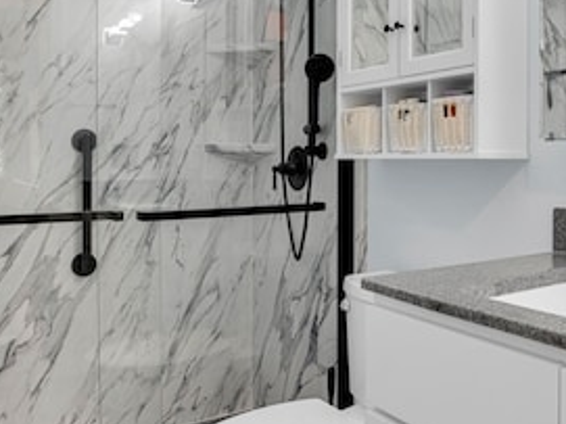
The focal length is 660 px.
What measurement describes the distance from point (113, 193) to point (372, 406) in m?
1.37

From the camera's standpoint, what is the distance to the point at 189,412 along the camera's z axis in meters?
2.40

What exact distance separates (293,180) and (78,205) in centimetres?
73

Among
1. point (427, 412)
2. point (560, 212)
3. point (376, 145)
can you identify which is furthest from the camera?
point (376, 145)

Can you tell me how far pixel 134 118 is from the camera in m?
2.32

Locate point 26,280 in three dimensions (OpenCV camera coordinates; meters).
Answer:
(-0.87, 0.23, 2.48)

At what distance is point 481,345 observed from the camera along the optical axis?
1020 millimetres

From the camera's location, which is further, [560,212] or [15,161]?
[15,161]

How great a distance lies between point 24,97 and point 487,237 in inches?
63.3

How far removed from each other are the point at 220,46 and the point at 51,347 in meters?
1.21

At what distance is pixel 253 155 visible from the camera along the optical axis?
2374mm

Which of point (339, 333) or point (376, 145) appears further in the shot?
point (339, 333)

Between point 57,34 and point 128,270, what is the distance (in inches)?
32.9

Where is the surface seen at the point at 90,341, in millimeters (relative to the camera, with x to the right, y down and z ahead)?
(-643, 439, 2444)

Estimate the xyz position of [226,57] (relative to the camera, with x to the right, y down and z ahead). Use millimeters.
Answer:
(-187, -542, 2314)

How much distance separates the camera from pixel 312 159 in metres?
2.41

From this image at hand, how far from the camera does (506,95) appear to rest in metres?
1.58

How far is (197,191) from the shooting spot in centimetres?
236

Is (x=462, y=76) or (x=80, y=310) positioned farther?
(x=80, y=310)

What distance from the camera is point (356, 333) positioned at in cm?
194

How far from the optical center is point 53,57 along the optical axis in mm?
2346

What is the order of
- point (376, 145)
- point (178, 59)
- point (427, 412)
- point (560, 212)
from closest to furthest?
point (427, 412) < point (560, 212) < point (376, 145) < point (178, 59)

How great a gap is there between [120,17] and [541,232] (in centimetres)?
156
